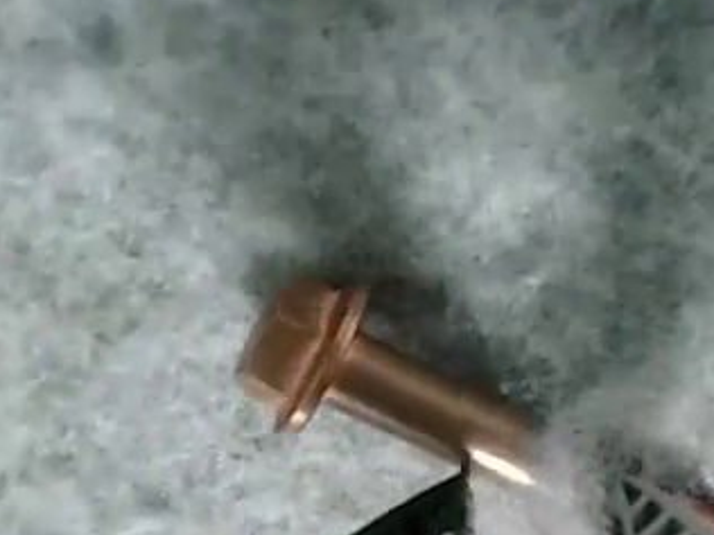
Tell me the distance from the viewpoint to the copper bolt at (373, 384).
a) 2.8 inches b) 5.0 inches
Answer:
b
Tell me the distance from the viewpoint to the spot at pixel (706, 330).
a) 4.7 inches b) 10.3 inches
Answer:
a
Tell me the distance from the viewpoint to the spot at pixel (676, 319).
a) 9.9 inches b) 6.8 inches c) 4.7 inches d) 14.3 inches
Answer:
c
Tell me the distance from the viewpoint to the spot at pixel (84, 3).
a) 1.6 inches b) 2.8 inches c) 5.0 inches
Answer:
c
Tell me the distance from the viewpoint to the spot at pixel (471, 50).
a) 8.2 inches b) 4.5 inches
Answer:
b
